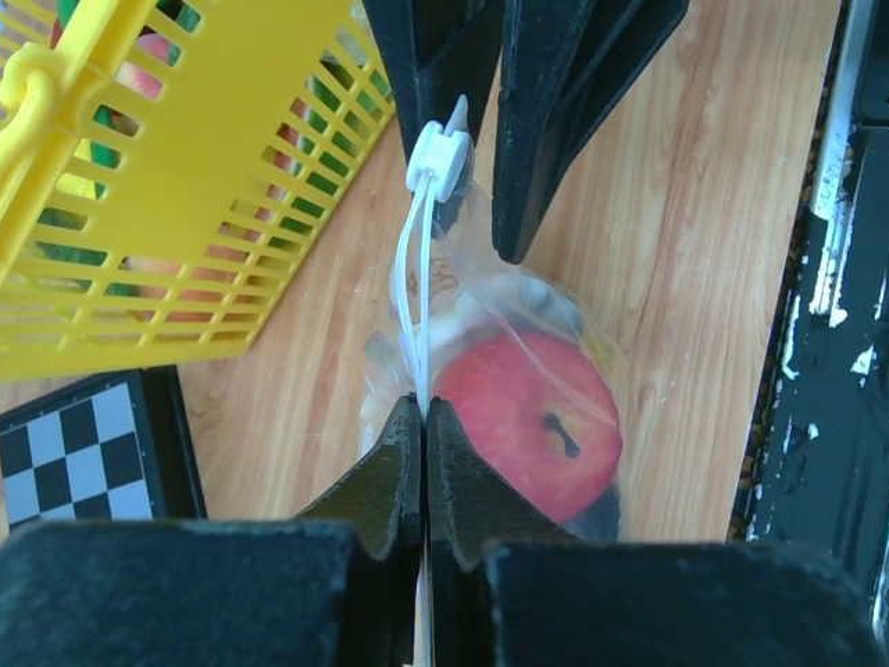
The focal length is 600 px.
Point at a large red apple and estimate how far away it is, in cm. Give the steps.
Position in the image: (545, 438)
Edge pixels: (485, 340), (600, 495)
Size in the image = sqrt((600 - 485)^2 + (495 - 340)^2) = 193 px
Real size: about 7.0 cm
Depth = focal length * real size / size in the image = 600 * 7.0 / 193 = 21.8 cm
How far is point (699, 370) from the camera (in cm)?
34.1
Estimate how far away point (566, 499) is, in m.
0.210
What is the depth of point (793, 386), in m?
0.324
